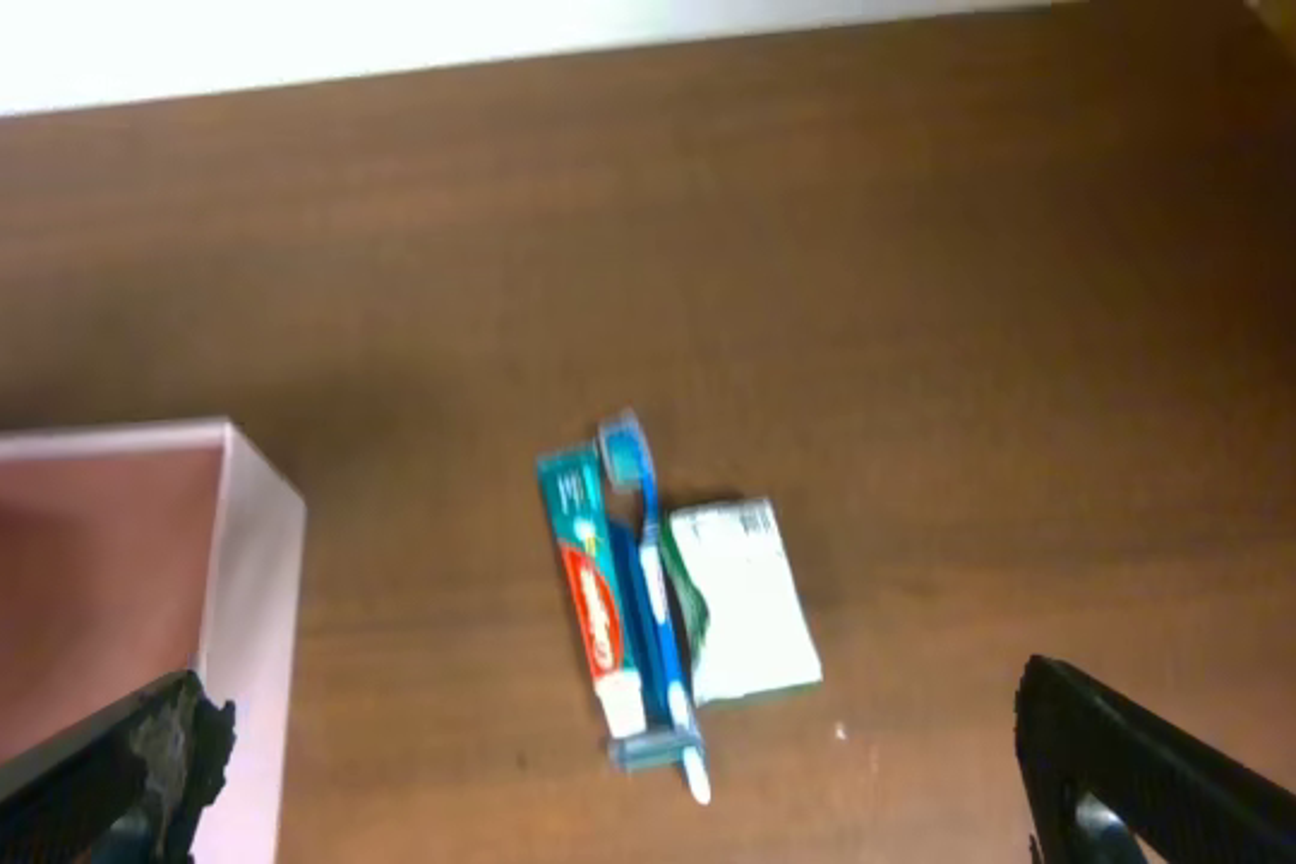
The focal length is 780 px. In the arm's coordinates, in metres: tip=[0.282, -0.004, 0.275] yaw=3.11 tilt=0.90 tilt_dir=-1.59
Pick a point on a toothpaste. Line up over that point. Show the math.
Toothpaste: pixel (589, 589)
Spot straight below the gripper: (594, 798)
Error right in the image ≈ -0.003 m
Error up in the image ≈ 0.090 m
Image right, in the arm's axes = (cos(yaw), sin(yaw)) = (cos(3.11), sin(3.11)) = (-1.000, 0.032)
Image up, in the arm's axes = (-sin(yaw), cos(yaw)) = (-0.032, -1.000)
Move = error right · image right + error up · image up = -0.003 · (-1.000, 0.032) + 0.090 · (-0.032, -1.000) = (0.000, -0.090) m
New position = tip + move = (0.282, -0.004) + (0.000, -0.090) = (0.282, -0.094) m
Length of the move = √(0.000² + (-0.090)²) = 0.090 m
Lined up already (within 0.02 m)? 0.090 ≥ 0.02, so no
